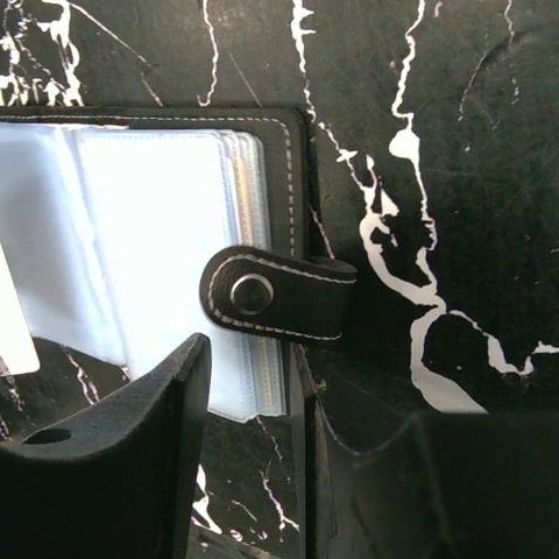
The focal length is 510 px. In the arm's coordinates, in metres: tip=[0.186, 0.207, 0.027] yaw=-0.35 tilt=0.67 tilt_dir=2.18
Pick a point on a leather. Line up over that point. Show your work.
Leather: at (302, 317)
Going straight down, the gripper lands at: (259, 333)
Error right in the picture ≈ 0.017 m
Error up in the picture ≈ 0.014 m
Picture right, in the arm's axes = (cos(yaw), sin(yaw)) = (cos(-0.35), sin(-0.35)) = (0.939, -0.343)
Picture up, in the arm's axes = (-sin(yaw), cos(yaw)) = (0.343, 0.939)
Move = error right × picture right + error up × picture up = 0.017 × (0.939, -0.343) + 0.014 × (0.343, 0.939) = (0.021, 0.007) m
Target = tip + move = (0.186, 0.207) + (0.021, 0.007) = (0.207, 0.214) m
Length of the move = √(0.021² + 0.007²) = 0.022 m
Lined up before the move (within 0.02 m)? 0.022 ≥ 0.02, so no
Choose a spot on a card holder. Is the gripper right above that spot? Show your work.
Card holder: at (82, 189)
Going straight down, the gripper lands at: (259, 333)
Error right in the picture ≈ -0.071 m
Error up in the picture ≈ 0.033 m
Picture right, in the arm's axes = (cos(yaw), sin(yaw)) = (cos(-0.35), sin(-0.35)) = (0.939, -0.343)
Picture up, in the arm's axes = (-sin(yaw), cos(yaw)) = (0.343, 0.939)
Move = error right × picture right + error up × picture up = -0.071 × (0.939, -0.343) + 0.033 × (0.343, 0.939) = (-0.055, 0.055) m
Target = tip + move = (0.186, 0.207) + (-0.055, 0.055) = (0.131, 0.262) m
Length of the move = √((-0.055)² + 0.055²) = 0.078 m
Lined up (within 0.02 m)? 0.078 ≥ 0.02, so no
